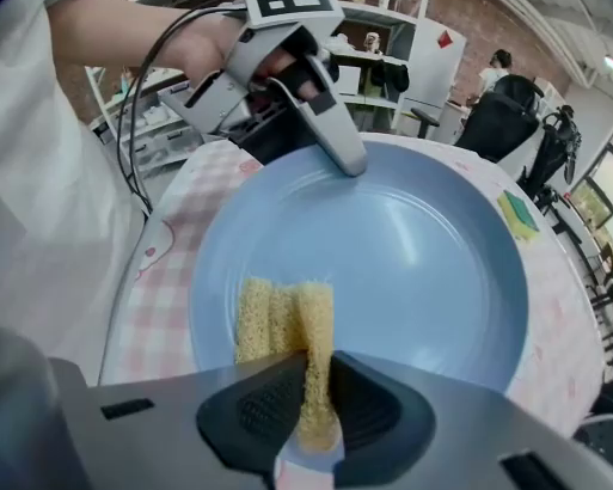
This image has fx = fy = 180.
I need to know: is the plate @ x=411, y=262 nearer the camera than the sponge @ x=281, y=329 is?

no

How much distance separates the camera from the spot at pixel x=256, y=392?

about 5.6 cm

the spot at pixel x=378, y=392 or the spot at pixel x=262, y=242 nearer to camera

the spot at pixel x=378, y=392

